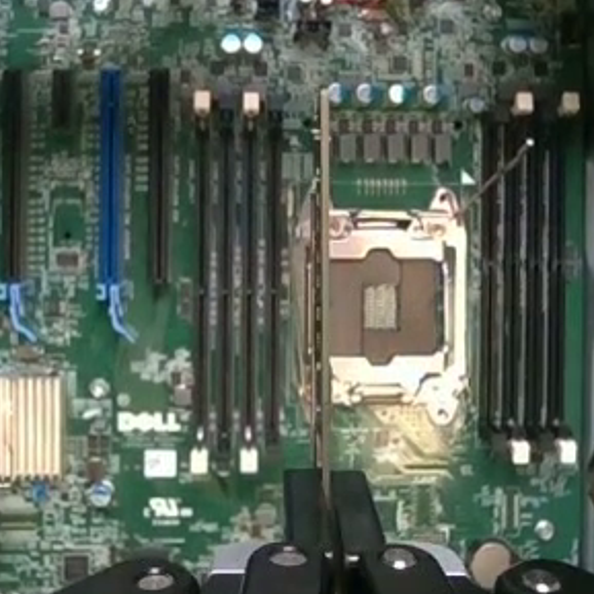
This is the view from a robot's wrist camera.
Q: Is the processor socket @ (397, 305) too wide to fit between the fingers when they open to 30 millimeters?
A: yep
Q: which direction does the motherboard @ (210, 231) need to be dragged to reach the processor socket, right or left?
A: right
